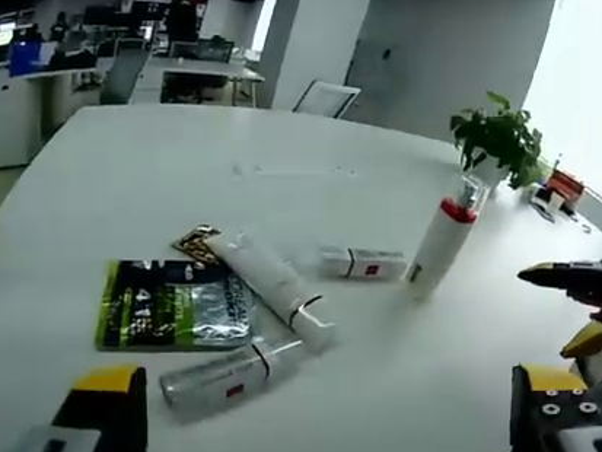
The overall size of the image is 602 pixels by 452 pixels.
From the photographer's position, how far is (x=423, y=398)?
24.1 centimetres

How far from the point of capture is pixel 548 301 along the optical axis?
42.2cm

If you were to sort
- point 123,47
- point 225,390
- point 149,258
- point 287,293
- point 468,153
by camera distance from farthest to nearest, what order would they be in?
1. point 123,47
2. point 468,153
3. point 149,258
4. point 287,293
5. point 225,390

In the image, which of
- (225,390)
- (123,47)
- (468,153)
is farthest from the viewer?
(123,47)

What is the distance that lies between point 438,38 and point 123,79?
2.896 meters

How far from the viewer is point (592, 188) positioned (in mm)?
1518

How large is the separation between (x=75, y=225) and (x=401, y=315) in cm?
44.1

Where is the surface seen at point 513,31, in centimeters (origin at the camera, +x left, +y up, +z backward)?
(-182.9, 176.5, -182.5)

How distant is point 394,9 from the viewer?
9.590 feet

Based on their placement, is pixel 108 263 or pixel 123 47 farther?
pixel 123 47

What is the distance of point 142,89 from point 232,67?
1.163 m

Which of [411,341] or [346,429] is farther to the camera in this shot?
[411,341]

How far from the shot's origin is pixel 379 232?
0.497 m

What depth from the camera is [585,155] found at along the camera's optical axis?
1.540 m

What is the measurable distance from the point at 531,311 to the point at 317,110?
125.7 centimetres

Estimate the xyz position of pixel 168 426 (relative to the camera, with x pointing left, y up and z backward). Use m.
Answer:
(0.103, -0.148, -0.179)

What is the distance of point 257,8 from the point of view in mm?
5474

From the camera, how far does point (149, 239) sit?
1.169 ft

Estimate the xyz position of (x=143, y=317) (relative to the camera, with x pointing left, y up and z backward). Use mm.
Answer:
(151, -84, -255)

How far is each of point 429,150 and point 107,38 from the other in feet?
17.546

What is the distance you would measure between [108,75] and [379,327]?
7.409ft

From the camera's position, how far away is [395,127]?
3.180 meters

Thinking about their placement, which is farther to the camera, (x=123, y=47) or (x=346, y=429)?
(x=123, y=47)
